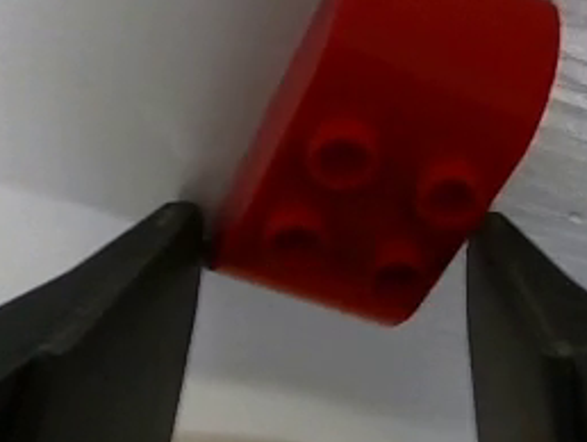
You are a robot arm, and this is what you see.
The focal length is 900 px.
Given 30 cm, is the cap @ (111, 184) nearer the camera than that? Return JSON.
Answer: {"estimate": null}
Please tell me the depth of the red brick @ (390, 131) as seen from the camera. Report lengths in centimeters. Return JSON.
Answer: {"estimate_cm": 11.7}
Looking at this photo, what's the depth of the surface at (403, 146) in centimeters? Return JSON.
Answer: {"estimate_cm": 11.8}
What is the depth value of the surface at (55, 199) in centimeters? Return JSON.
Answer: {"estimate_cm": 15.0}
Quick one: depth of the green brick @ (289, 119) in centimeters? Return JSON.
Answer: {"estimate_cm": null}
